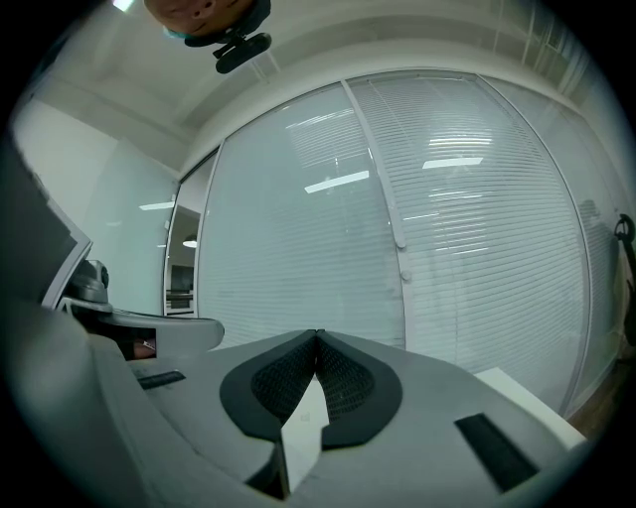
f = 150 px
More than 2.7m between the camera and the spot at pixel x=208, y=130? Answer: No
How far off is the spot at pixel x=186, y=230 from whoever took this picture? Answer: About 2.002m
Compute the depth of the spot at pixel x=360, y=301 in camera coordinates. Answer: About 0.445m
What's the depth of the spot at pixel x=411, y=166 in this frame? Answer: About 0.451m
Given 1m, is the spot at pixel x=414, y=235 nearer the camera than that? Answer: Yes
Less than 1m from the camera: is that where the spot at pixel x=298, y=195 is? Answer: Yes
